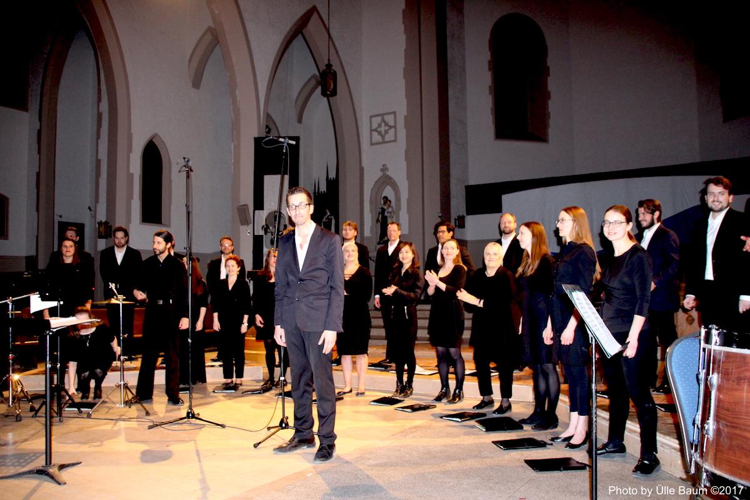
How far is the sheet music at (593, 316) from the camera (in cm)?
234.4
